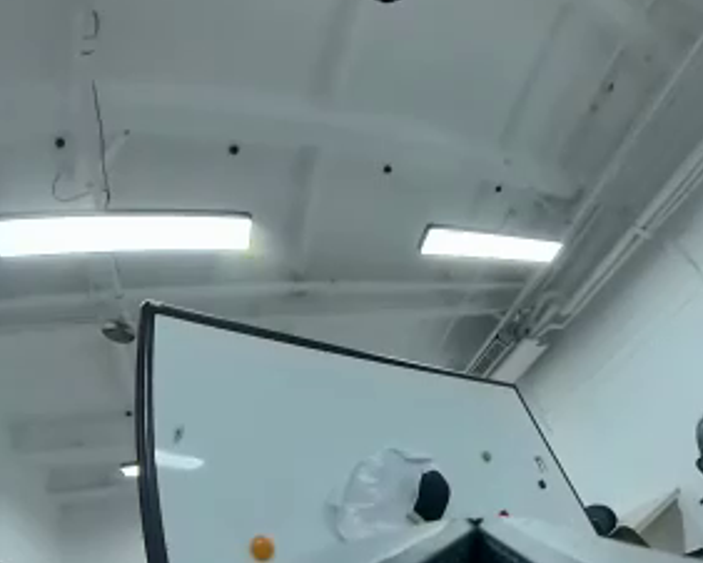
> distance camera point column 377, row 212
approximately 10.4 feet
> Quick one: depth of point column 552, row 300?
approximately 12.1 feet
> What depth does the camera see point column 514, row 93 at?
approximately 8.6 feet
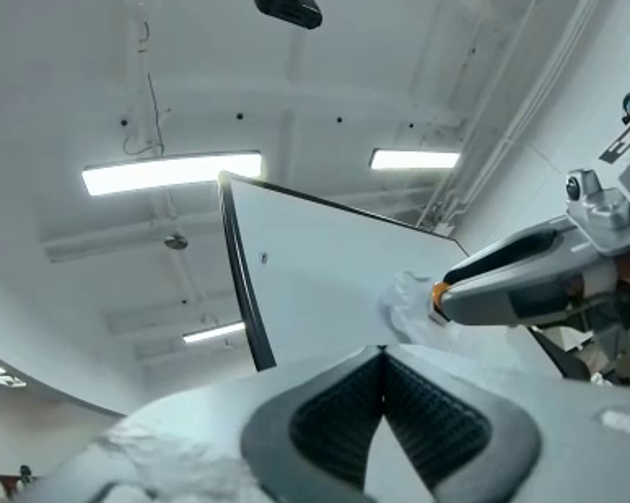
> distance camera point column 515, row 122
approximately 7.6 feet
> Quick one: depth of point column 210, row 253?
approximately 11.4 feet
> What depth does the camera see point column 315, row 161 at?
approximately 9.7 feet
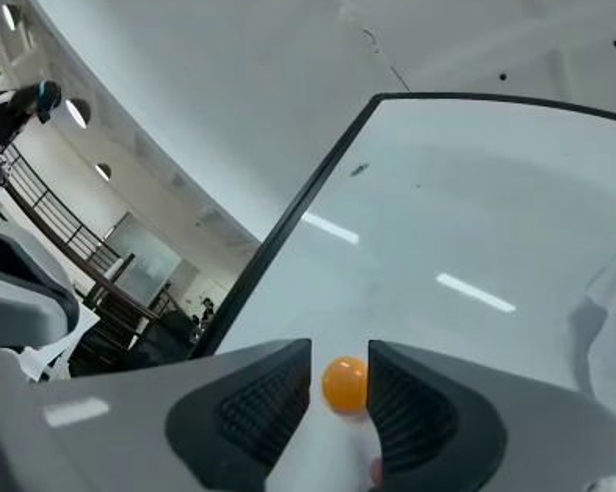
> distance camera point column 237, row 185
approximately 9.8 feet
> Quick one: depth of point column 248, row 113?
approximately 8.9 feet
> What depth does the camera see point column 192, row 273 at?
approximately 19.3 feet
